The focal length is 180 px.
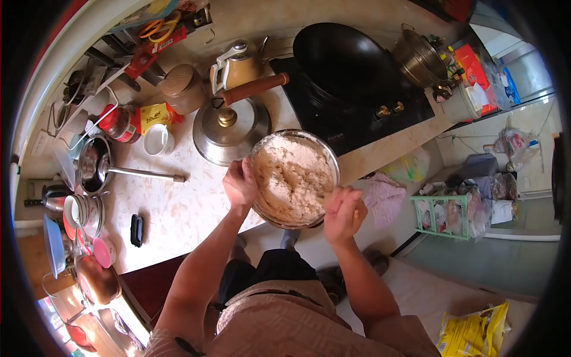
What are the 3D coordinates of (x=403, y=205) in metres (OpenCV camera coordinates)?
(0.878, 0.207, 1.203)

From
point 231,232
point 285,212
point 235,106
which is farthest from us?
point 235,106

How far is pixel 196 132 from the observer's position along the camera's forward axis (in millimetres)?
467

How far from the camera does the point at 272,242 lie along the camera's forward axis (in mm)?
1296

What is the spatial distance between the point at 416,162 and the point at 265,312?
45.15 inches

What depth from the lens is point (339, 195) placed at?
0.275m

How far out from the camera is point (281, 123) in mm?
545

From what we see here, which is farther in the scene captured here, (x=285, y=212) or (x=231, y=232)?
(x=285, y=212)

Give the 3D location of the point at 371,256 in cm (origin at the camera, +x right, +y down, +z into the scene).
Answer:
(57.4, 54.8, 110.9)

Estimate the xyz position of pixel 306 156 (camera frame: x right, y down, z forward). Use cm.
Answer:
(4.4, -5.4, 46.0)

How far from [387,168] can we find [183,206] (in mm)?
1291

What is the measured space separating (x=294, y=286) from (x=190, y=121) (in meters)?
0.579

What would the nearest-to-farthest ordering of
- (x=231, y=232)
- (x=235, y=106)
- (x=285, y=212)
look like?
(x=231, y=232), (x=285, y=212), (x=235, y=106)

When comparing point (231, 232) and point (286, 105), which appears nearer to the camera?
point (231, 232)

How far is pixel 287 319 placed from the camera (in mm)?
245

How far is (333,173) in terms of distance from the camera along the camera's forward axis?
47.6cm

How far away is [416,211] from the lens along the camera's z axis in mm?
1133

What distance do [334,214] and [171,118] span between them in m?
0.561

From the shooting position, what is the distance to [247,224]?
1.655ft

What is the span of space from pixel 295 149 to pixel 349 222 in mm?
242

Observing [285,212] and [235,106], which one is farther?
[235,106]

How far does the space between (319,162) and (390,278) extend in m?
0.847

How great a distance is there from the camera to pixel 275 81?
36.1 cm
